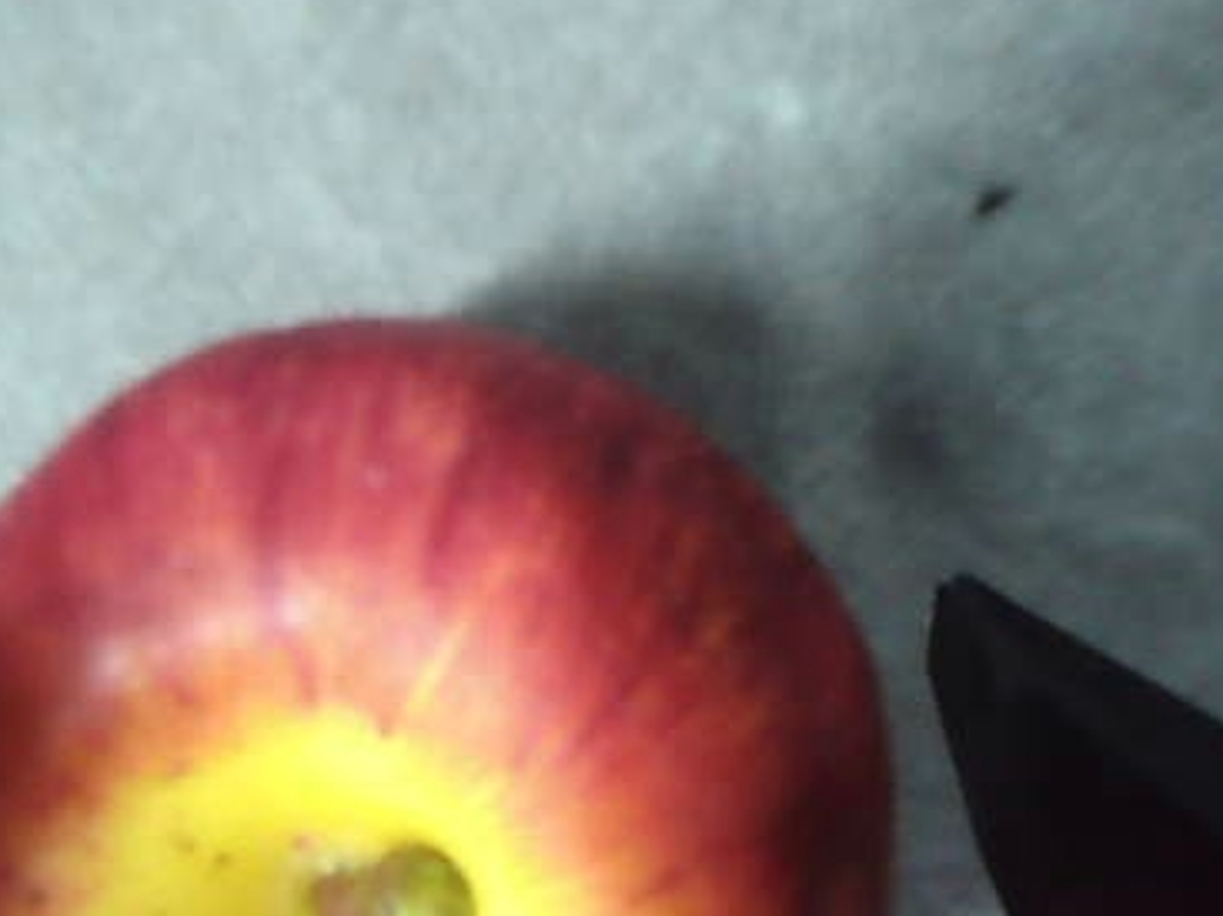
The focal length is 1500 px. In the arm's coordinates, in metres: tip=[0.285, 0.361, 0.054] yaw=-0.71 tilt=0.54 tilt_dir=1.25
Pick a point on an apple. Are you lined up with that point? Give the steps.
Apple: at (379, 713)
Where the gripper would land: (446, 631)
Error right in the image ≈ 0.006 m (measured in the arm's xy plane; from this camera angle, the point appears left of the landing spot)
Error up in the image ≈ 0.001 m
Image right, in the arm's axes = (cos(yaw), sin(yaw)) = (cos(-0.71), sin(-0.71)) = (0.758, -0.652)
Image up, in the arm's axes = (-sin(yaw), cos(yaw)) = (0.652, 0.758)
Move = error right × image right + error up × image up = 0.006 × (0.758, -0.652) + 0.001 × (0.652, 0.758) = (0.005, -0.003) m
Target = tip + move = (0.285, 0.361) + (0.005, -0.003) = (0.290, 0.358) m
Distance to move = √(0.005² + (-0.003)²) = 0.006 m
Lined up (within 0.02 m)? 0.006 < 0.02, so yes
